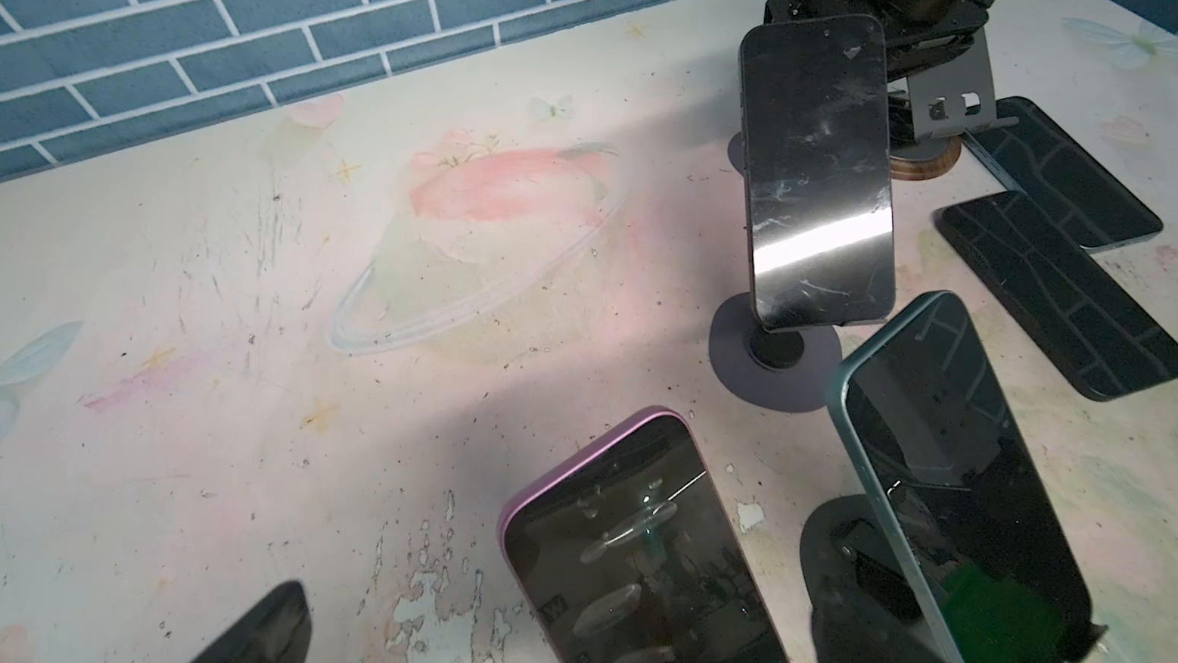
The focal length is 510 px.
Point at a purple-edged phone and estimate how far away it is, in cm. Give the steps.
Location: (635, 580)
Endpoints: (548, 640), (744, 554)
Size in the image = √((744 − 548)² + (640 − 554)²) = 214 px
Physical size ≈ 7.2 cm
Distance = focal length × physical size ÷ size in the image = 510 × 7.2 ÷ 214 = 17.2 cm
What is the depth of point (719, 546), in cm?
17.4
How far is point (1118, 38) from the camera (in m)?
0.49
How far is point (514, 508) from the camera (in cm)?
15.7
